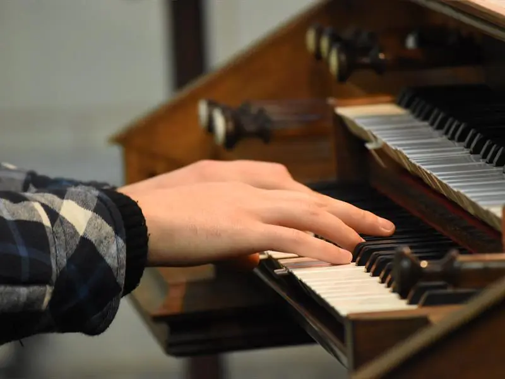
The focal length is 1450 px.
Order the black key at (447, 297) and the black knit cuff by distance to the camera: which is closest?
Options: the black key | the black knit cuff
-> the black key
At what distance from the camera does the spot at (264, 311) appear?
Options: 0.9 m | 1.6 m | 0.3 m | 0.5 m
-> 1.6 m
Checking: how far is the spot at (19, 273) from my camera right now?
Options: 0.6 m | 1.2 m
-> 1.2 m
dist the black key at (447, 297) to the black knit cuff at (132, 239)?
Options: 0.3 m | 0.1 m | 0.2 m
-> 0.3 m
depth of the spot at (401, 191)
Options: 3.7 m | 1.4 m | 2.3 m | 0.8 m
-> 1.4 m
